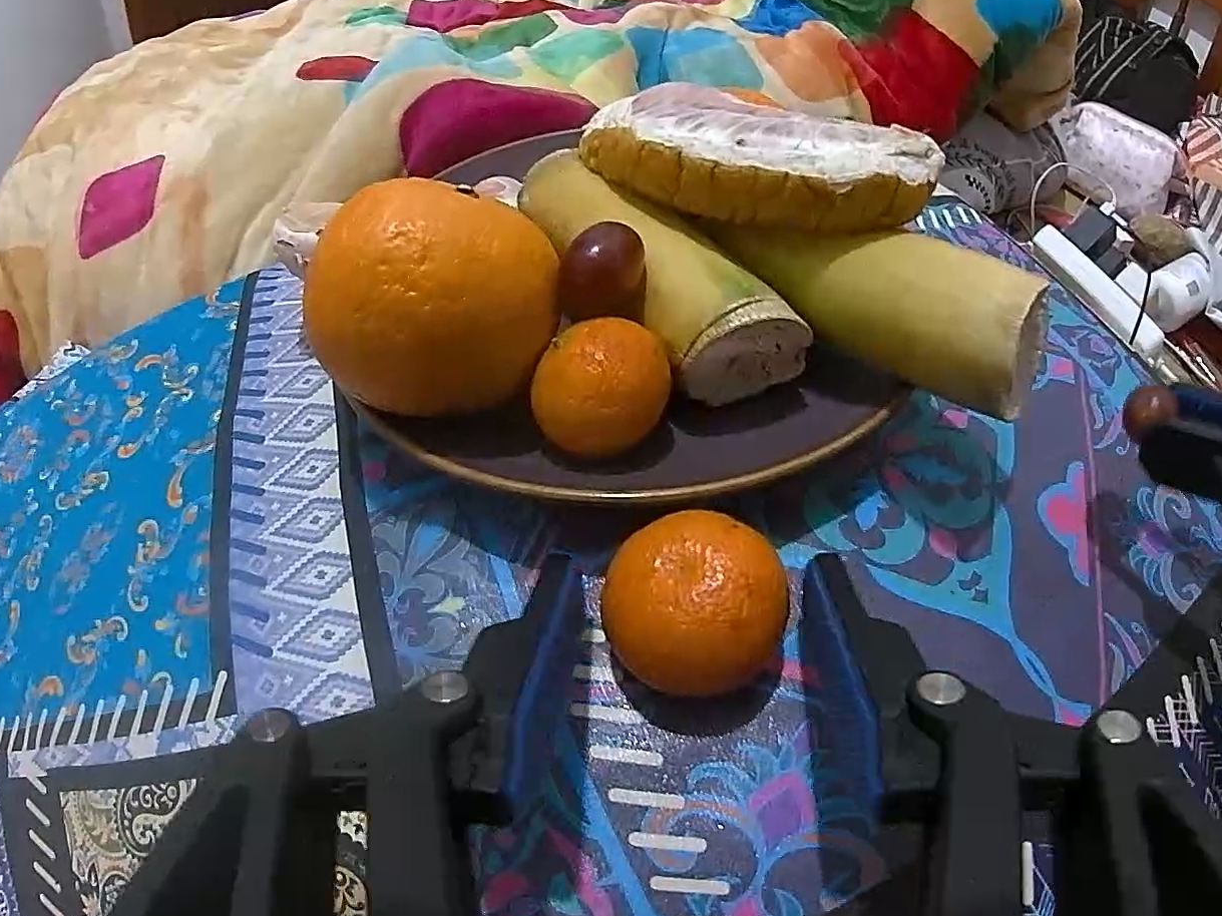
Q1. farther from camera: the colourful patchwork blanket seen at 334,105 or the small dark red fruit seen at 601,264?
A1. the colourful patchwork blanket

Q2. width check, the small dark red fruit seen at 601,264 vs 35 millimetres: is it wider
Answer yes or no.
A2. no

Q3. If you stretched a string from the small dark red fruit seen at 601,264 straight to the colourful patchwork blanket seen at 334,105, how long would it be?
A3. 417 millimetres

